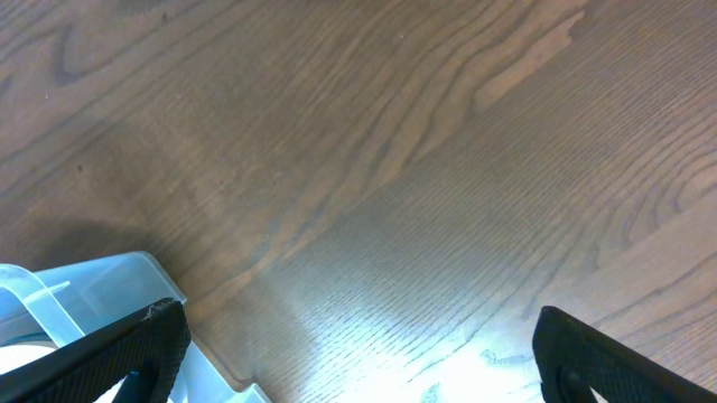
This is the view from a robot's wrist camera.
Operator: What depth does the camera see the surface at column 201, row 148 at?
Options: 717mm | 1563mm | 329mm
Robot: 329mm
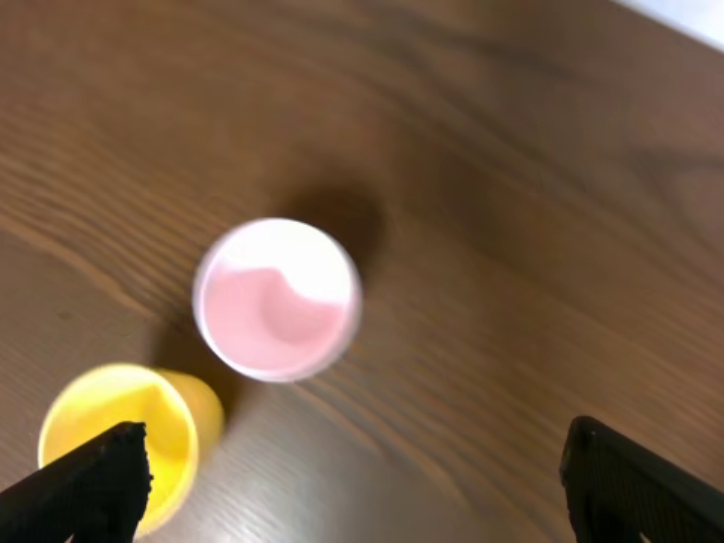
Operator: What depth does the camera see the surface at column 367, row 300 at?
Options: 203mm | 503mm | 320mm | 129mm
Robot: 320mm
